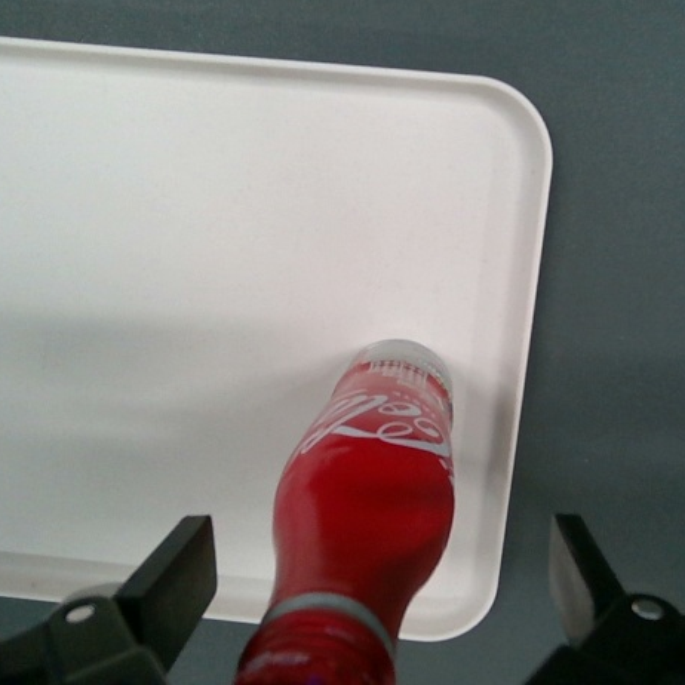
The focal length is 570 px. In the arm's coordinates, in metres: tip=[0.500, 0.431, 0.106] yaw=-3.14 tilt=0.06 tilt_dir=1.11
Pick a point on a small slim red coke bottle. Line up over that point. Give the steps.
Small slim red coke bottle: at (377, 479)
Spot straight below the gripper: (377, 525)
Offset right in the image ≈ 0.001 m
Offset up in the image ≈ 0.016 m
Image right, in the arm's axes = (cos(yaw), sin(yaw)) = (cos(-3.14), sin(-3.14)) = (-1.000, -0.002)
Image up, in the arm's axes = (-sin(yaw), cos(yaw)) = (0.002, -1.000)
Move = offset right * image right + offset up * image up = 0.001 * (-1.000, -0.002) + 0.016 * (0.002, -1.000) = (-0.001, -0.016) m
Goal = tip + move = (0.500, 0.431) + (-0.001, -0.016) = (0.499, 0.415) m
Length of the move = sqrt((-0.001)^2 + (-0.016)^2) = 0.016 m
Lined up already (within 0.02 m)? 0.016 < 0.02, so yes
